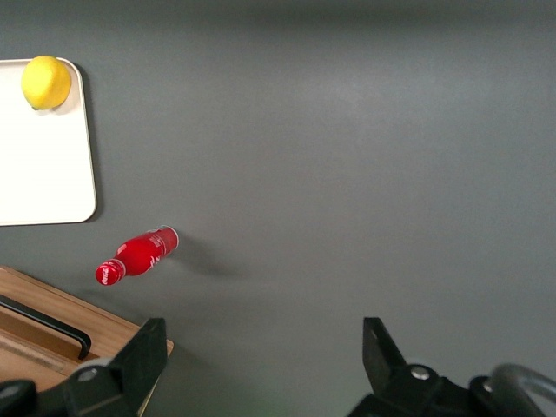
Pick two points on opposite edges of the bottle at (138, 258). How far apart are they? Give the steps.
True size ~ 5.1 cm
Endpoints: (126, 241), (147, 270)
Size in pixels = sqrt((147 - 126)**2 + (270 - 241)**2) = 36 px
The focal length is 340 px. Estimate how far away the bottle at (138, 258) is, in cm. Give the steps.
Distance from the camera = focal length * true size / size in pixels = 340 * 5.1 / 36 = 48.2 cm
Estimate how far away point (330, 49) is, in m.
0.545
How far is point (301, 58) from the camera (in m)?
0.547
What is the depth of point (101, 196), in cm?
56.9
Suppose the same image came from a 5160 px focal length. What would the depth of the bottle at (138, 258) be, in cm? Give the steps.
Distance from the camera = focal length * true size / size in pixels = 5160 * 5.1 / 36 = 731.0 cm
